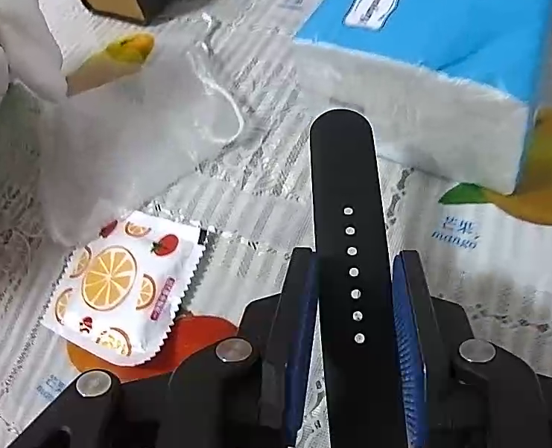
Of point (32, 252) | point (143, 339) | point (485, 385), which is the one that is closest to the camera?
point (485, 385)

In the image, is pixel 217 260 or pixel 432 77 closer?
pixel 432 77

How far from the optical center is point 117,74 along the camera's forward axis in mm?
256

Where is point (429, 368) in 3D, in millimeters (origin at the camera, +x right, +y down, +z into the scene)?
(26, 26, 75)

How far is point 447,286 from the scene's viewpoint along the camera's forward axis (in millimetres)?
154

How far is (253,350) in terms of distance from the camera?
0.084 meters

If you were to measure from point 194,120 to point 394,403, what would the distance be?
0.538 feet

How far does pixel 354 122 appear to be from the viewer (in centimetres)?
14.9

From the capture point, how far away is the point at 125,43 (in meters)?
0.271

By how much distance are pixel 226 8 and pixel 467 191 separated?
7.47 inches

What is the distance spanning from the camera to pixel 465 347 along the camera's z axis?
77 millimetres

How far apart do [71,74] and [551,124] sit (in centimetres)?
28.0

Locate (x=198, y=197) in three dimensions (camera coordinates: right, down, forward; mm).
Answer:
(-34, -11, 197)

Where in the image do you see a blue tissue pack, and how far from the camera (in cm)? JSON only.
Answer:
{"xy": [443, 27], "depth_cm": 13.6}

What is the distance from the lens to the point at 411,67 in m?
0.135

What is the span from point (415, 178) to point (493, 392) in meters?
0.123

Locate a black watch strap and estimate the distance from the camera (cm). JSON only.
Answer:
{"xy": [346, 176], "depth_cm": 14.0}

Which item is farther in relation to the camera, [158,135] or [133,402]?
[158,135]

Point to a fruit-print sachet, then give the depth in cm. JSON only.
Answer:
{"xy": [123, 280], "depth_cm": 18.4}

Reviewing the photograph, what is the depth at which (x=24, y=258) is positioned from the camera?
204 millimetres
